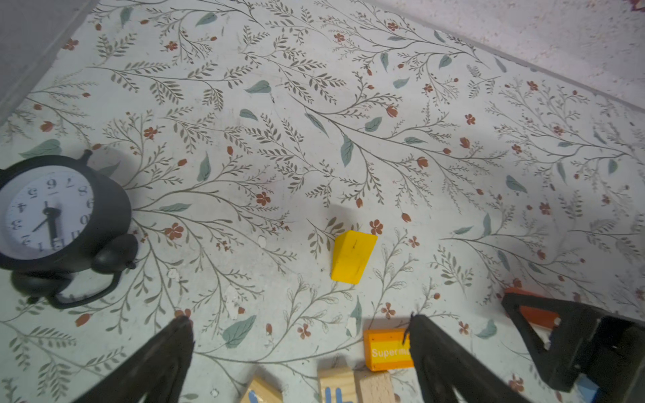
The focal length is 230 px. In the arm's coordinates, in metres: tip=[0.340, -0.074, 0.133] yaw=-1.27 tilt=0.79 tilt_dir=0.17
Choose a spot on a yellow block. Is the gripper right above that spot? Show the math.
Yellow block: pixel (354, 244)
Spot straight below the gripper: (282, 300)
Gap right in the picture ≈ 0.064 m
Gap up in the picture ≈ 0.046 m
Picture right, in the arm's axes = (cos(yaw), sin(yaw)) = (cos(-1.27), sin(-1.27)) = (0.296, -0.955)
Picture up, in the arm's axes = (-sin(yaw), cos(yaw)) = (0.955, 0.296)
Move = gap right · picture right + gap up · picture up = 0.064 · (0.296, -0.955) + 0.046 · (0.955, 0.296) = (0.063, -0.048) m
New position = tip + move = (0.340, -0.074) + (0.063, -0.048) = (0.403, -0.122) m
Distance to move = √(0.063² + (-0.048)²) = 0.079 m
Lined up (within 0.02 m)? 0.079 ≥ 0.02, so no
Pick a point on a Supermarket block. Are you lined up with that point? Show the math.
Supermarket block: pixel (337, 384)
Spot straight below the gripper: (282, 300)
Gap right in the picture ≈ 0.048 m
Gap up in the picture ≈ -0.062 m
Picture right, in the arm's axes = (cos(yaw), sin(yaw)) = (cos(-1.27), sin(-1.27)) = (0.296, -0.955)
Picture up, in the arm's axes = (-sin(yaw), cos(yaw)) = (0.955, 0.296)
Move = gap right · picture right + gap up · picture up = 0.048 · (0.296, -0.955) + (-0.062) · (0.955, 0.296) = (-0.045, -0.064) m
New position = tip + move = (0.340, -0.074) + (-0.045, -0.064) = (0.295, -0.138) m
Distance to move = √((-0.045)² + (-0.064)²) = 0.078 m
Lined up (within 0.02 m)? 0.078 ≥ 0.02, so no
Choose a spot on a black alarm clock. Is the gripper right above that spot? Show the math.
Black alarm clock: pixel (66, 212)
Spot straight below the gripper: (282, 300)
Gap right in the picture ≈ -0.182 m
Gap up in the picture ≈ 0.068 m
Picture right, in the arm's axes = (cos(yaw), sin(yaw)) = (cos(-1.27), sin(-1.27)) = (0.296, -0.955)
Picture up, in the arm's axes = (-sin(yaw), cos(yaw)) = (0.955, 0.296)
Move = gap right · picture right + gap up · picture up = -0.182 · (0.296, -0.955) + 0.068 · (0.955, 0.296) = (0.011, 0.194) m
New position = tip + move = (0.340, -0.074) + (0.011, 0.194) = (0.351, 0.120) m
Distance to move = √(0.011² + 0.194²) = 0.194 m
Lined up (within 0.02 m)? 0.194 ≥ 0.02, so no
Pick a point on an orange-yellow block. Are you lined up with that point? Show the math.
Orange-yellow block: pixel (386, 350)
Spot straight below the gripper: (282, 300)
Gap right in the picture ≈ 0.095 m
Gap up in the picture ≈ -0.040 m
Picture right, in the arm's axes = (cos(yaw), sin(yaw)) = (cos(-1.27), sin(-1.27)) = (0.296, -0.955)
Picture up, in the arm's axes = (-sin(yaw), cos(yaw)) = (0.955, 0.296)
Move = gap right · picture right + gap up · picture up = 0.095 · (0.296, -0.955) + (-0.040) · (0.955, 0.296) = (-0.010, -0.103) m
New position = tip + move = (0.340, -0.074) + (-0.010, -0.103) = (0.330, -0.177) m
Distance to move = √((-0.010)² + (-0.103)²) = 0.103 m
Lined up (within 0.02 m)? 0.103 ≥ 0.02, so no
